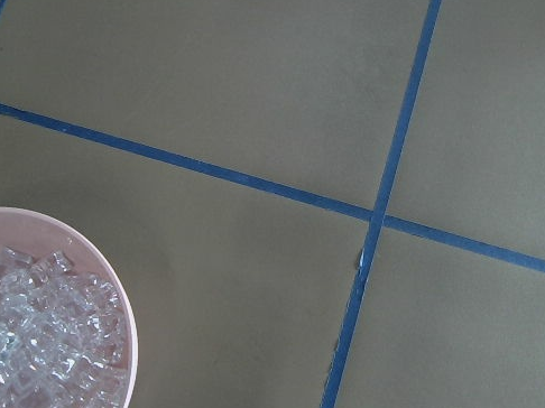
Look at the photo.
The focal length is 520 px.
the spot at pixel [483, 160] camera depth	0.452 meters
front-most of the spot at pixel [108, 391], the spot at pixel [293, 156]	the spot at pixel [108, 391]
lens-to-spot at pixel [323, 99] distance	0.470 meters
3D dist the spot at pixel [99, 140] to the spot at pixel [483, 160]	0.340 meters
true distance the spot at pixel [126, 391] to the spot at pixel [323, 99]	0.292 meters
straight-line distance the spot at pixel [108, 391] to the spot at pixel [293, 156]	0.239 meters
